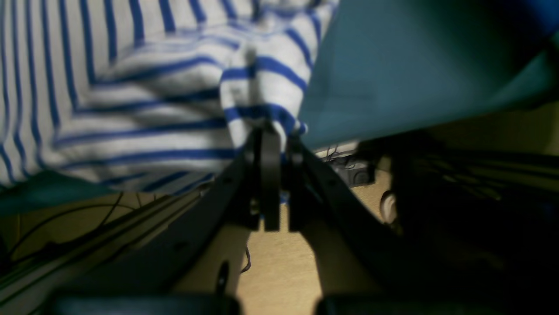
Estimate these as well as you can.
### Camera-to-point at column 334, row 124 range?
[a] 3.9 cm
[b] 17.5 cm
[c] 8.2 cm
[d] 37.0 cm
b

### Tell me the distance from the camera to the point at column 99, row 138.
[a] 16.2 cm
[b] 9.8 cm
a

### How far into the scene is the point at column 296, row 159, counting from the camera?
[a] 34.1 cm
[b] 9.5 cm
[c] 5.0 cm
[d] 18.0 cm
b

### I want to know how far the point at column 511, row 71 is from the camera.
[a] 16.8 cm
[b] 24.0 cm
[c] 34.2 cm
a

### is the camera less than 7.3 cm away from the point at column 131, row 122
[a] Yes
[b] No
b

